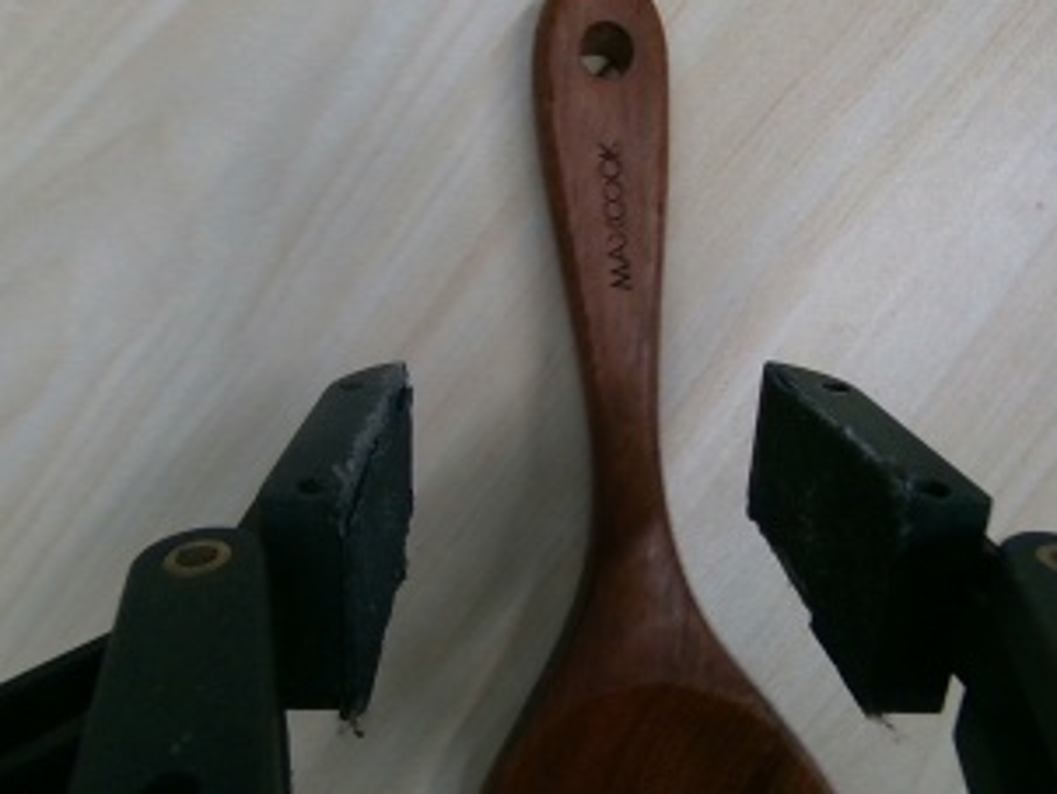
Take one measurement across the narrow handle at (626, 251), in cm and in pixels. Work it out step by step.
Physical size ~ 1.7 cm
Edges: (561, 251), (663, 251)
Size in the image = 663 - 561 = 102 px
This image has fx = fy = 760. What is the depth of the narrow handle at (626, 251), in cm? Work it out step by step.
Distance from the camera = focal length * physical size / size in the image = 760 * 1.7 / 102 = 12.7 cm
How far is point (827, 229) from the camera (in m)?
0.142
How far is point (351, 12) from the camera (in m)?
0.138
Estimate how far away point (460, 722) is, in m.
0.142
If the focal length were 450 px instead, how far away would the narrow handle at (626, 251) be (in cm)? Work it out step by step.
Distance from the camera = focal length * physical size / size in the image = 450 * 1.7 / 102 = 7.5 cm
